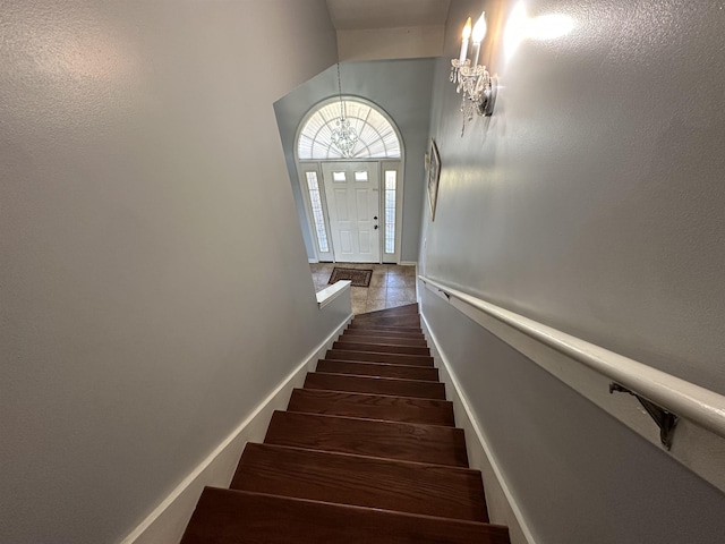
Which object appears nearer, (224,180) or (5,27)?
(5,27)

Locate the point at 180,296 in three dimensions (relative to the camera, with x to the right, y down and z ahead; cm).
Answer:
(-57, 8, 92)

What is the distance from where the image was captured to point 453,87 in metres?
2.26

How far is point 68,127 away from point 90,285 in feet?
1.08

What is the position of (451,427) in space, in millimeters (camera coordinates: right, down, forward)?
(424, 743, 1405)

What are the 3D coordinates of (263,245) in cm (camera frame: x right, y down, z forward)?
(-48, -13, 142)

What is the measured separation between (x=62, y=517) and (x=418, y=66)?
4.77 meters

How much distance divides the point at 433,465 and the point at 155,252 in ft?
4.04

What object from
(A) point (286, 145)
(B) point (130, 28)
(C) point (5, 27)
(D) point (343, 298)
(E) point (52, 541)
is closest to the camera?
(C) point (5, 27)

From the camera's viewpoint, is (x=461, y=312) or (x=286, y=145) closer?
(x=461, y=312)

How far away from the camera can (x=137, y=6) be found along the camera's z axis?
75cm

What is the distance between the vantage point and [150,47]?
0.79 meters

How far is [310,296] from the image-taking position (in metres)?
2.15

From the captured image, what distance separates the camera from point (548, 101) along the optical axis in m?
0.73

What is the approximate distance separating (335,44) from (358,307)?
332 centimetres

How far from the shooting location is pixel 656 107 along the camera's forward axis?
0.42 meters

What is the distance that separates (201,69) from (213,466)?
55.0 inches

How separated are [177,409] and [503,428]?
1.06m

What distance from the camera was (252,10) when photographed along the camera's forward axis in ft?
4.20

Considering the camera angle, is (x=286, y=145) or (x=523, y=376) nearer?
(x=523, y=376)

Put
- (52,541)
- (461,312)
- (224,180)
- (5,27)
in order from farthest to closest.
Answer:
(461,312) > (224,180) > (52,541) > (5,27)

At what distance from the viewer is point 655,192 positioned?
42cm

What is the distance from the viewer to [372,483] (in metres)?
1.13
